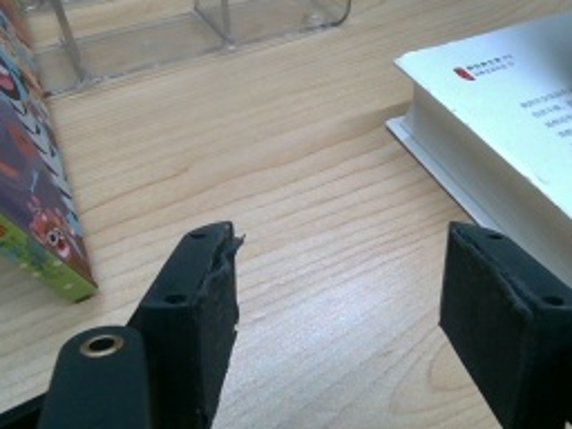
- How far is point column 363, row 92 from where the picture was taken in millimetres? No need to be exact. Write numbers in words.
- two hundred fifty-four millimetres
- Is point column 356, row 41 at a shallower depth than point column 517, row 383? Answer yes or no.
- no
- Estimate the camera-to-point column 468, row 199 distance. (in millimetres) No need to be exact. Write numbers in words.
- two hundred one millimetres
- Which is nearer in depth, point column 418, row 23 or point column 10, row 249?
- point column 10, row 249
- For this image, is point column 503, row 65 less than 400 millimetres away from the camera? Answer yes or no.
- yes
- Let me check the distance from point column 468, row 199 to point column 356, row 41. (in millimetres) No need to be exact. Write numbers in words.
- one hundred thirty-four millimetres
